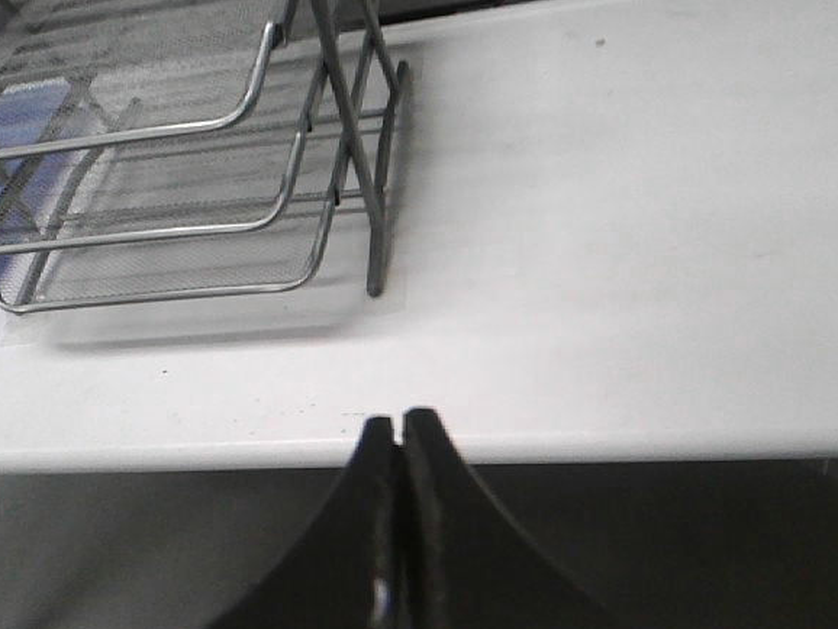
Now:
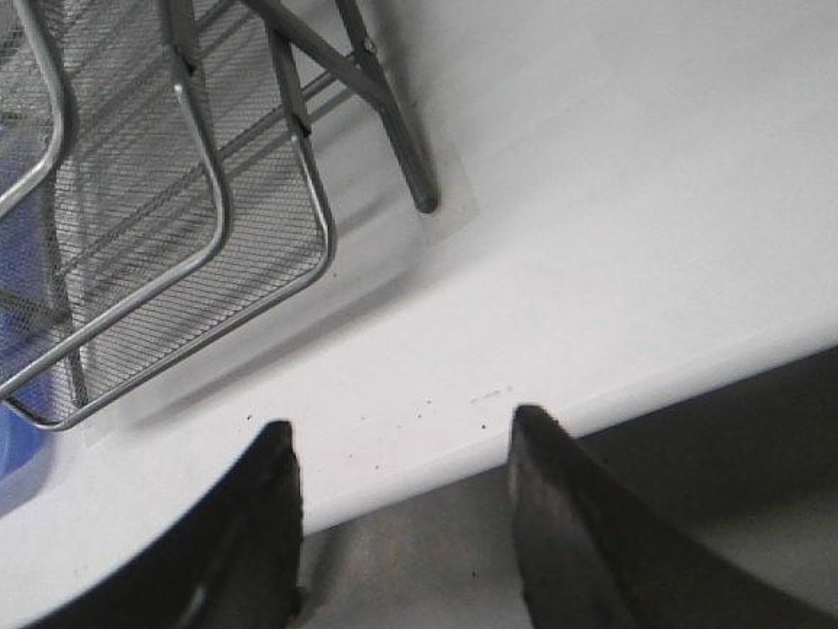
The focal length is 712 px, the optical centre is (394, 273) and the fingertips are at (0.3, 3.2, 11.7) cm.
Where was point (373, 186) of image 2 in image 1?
[342, 268]
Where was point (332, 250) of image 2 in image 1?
[310, 277]
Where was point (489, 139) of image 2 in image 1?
[429, 274]
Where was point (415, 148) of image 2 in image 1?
[382, 258]
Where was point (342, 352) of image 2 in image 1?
[265, 355]
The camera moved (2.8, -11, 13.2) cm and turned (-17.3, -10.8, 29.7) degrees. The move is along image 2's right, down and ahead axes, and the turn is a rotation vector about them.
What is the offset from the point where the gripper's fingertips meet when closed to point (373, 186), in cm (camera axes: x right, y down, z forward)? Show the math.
Same point in image 1: (342, 268)
Lens distortion: small
Without the rotation = (342, 268) rotated by (17.3, 10.8, -29.7) degrees = (420, 48)
Shift in y = 48 - 186 = -138 px
Pixels from centre = 48 - 273 = -225 px
Depth = (focal length * move down - pixels from centre * move ahead) / shift = (712 * (-11) - (-225) * 13.2) / (-138) = (-7832 - (-2970)) / (-138) = -4862 / (-138) = 35.2 cm
Right of the camera = (x - centre x) * depth / focal length = (373 - 394) * 35.2 / 712 = -1.0 cm
Down from the camera = (y - centre y) * depth / focal length = (186 - 273) * 35.2 / 712 = -4.3 cm
Offset = (right, down, depth) - fingertips = (-1.0, -4.3, 35.2) - (0.3, 3.2, 11.7) = (-1.3, -7.5, 23.5) cm
Would closing now pinch that exact spot? no
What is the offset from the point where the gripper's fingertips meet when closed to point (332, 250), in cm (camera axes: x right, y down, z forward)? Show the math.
Same point in image 1: (310, 277)
Lens distortion: small
Without the rotation = (310, 277) rotated by (17.3, 10.8, -29.7) degrees = (396, 74)
Shift in y = 74 - 250 = -176 px
Pixels from centre = 74 - 273 = -199 px
Depth = (focal length * move down - pixels from centre * move ahead) / shift = (712 * (-11) - (-199) * 13.2) / (-176) = (-7832 - (-2626.8)) / (-176) = -5205.2 / (-176) = 29.6 cm
Right of the camera = (x - centre x) * depth / focal length = (332 - 394) * 29.6 / 712 = -2.6 cm
Down from the camera = (y - centre y) * depth / focal length = (250 - 273) * 29.6 / 712 = -1.0 cm
Offset = (right, down, depth) - fingertips = (-2.6, -1.0, 29.6) - (0.3, 3.2, 11.7) = (-2.9, -4.2, 17.9) cm
Would closing now pinch that exact spot? no
